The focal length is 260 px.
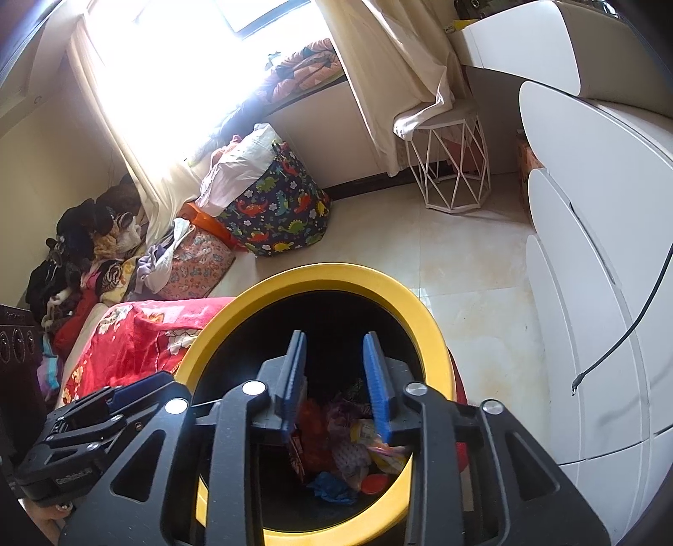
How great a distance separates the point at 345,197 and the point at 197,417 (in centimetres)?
149.1

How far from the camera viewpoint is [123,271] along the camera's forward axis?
1353 millimetres

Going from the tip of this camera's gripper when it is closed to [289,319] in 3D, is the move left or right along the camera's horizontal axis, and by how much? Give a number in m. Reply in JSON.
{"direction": "left", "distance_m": 0.053}

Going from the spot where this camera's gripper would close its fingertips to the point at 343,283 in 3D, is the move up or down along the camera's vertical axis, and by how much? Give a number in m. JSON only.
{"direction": "up", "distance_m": 0.029}

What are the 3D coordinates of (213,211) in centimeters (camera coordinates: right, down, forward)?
(-57.9, -30.5, 110.7)

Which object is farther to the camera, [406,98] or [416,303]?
[406,98]

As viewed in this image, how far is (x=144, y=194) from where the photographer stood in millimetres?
1443

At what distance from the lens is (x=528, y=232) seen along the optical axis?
2.482 ft

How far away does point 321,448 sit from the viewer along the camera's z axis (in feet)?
0.970

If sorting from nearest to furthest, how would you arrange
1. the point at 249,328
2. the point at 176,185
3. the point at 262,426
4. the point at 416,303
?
the point at 262,426 → the point at 416,303 → the point at 249,328 → the point at 176,185

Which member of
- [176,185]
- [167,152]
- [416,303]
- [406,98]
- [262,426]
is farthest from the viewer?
[176,185]

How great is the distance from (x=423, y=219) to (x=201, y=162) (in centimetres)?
147.7

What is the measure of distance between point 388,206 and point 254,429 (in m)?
1.286

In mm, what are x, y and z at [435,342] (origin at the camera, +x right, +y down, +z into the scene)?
(66, 44, 156)

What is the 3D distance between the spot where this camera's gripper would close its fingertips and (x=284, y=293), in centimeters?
15.9

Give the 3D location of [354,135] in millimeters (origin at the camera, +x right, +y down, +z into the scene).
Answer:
(100, -710, 1170)

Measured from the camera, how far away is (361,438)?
0.286m

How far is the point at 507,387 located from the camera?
0.485 meters

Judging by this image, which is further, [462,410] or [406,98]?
[406,98]

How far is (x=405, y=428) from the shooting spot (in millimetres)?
65

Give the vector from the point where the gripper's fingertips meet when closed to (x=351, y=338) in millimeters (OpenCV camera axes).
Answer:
(18, 35, 160)

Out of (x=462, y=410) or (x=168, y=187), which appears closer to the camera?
(x=462, y=410)

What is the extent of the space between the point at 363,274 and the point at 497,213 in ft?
3.142

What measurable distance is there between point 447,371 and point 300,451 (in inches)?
10.84

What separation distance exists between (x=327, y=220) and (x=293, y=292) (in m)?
1.141

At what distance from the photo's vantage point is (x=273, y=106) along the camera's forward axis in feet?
3.707

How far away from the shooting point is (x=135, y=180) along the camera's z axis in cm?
145.4
